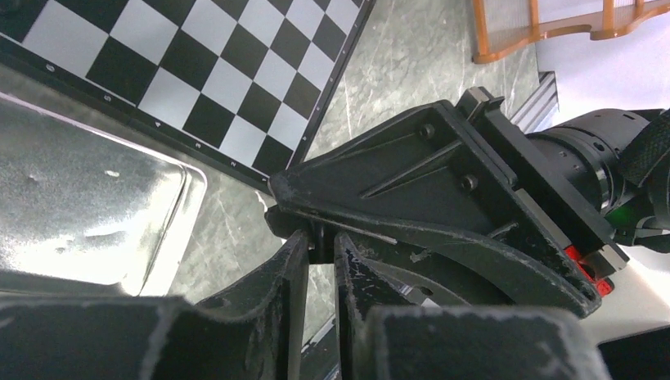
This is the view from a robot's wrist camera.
Work out how far the spot at 522,204 is from the camera's viewpoint. [centimeters] Return JSON. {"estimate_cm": 13.3}
I'd like the distance from the camera to the spot at 389,82. [centimeters] Return JSON. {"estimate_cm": 41.5}
Find the distance between the spot at 376,265 and the camera. [centimeters] Return JSON. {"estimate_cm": 15.7}
Range to the spot at 425,353 (centimeters)? Return JSON. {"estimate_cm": 3.1}
Tell which is farther away: the spot at 123,101 or the spot at 422,29. Return JSON. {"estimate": "spot at 422,29"}
If I'm looking through this camera, how far away is the spot at 191,285 (centimeters)? Return JSON. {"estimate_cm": 29.8}
